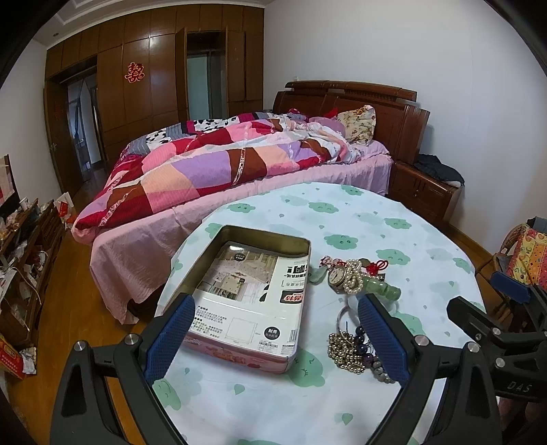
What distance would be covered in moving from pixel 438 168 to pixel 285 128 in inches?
48.66

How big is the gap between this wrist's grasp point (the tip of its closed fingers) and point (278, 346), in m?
0.136

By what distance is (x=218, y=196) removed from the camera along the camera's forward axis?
0.856m

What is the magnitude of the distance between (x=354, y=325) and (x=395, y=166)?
1.496 m

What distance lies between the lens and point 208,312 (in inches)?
10.07

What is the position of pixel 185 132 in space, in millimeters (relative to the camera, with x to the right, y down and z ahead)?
(-825, -939, 1623)

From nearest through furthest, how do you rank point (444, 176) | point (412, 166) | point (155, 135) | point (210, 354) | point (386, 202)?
point (210, 354) → point (386, 202) → point (444, 176) → point (412, 166) → point (155, 135)

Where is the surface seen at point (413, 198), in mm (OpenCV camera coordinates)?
(1013, -274, 1296)

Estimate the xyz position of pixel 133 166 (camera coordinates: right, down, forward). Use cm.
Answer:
(-85.5, -41.7, 100.7)

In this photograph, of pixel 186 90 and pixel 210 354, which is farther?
pixel 186 90

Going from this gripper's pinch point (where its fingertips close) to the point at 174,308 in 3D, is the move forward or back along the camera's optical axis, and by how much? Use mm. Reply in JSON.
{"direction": "back", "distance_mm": 41}

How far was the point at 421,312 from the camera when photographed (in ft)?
0.825

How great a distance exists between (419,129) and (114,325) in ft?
7.760

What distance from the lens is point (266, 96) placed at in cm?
298.8

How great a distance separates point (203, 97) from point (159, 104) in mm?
1165

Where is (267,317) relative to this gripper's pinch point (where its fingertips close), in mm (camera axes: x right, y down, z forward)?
(-11, 72, 129)

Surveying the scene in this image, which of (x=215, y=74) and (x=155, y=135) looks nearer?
(x=155, y=135)

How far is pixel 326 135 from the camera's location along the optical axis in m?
1.296

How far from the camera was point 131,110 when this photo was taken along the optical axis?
6.719ft

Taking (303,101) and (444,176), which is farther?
(303,101)

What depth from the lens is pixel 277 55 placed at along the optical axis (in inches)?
92.38

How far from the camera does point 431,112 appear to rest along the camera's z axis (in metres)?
1.124

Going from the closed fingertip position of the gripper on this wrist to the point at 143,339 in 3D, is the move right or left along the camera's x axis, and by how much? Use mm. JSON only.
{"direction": "left", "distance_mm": 53}

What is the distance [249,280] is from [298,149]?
3.358ft

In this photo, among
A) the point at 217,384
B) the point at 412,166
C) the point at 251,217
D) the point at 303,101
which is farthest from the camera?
the point at 303,101

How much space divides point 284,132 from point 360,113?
75.1cm

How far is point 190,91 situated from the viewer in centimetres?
294.0
